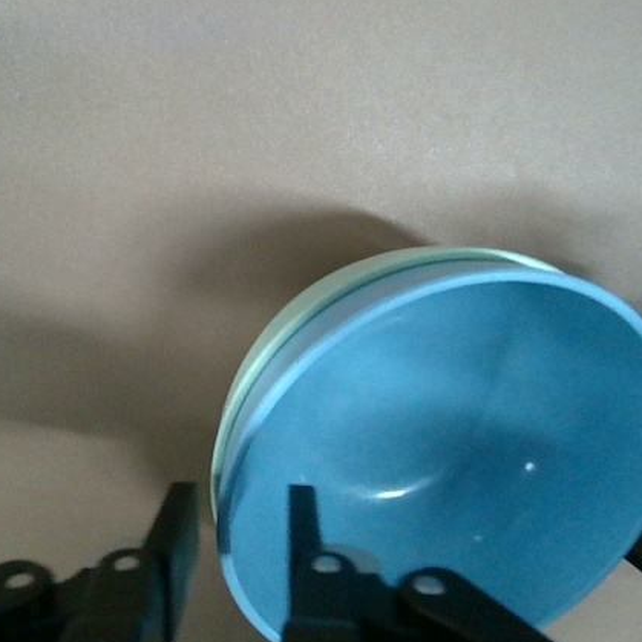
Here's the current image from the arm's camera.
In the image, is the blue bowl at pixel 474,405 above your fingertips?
yes
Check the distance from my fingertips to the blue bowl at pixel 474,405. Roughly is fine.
4 in
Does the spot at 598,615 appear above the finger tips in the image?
no
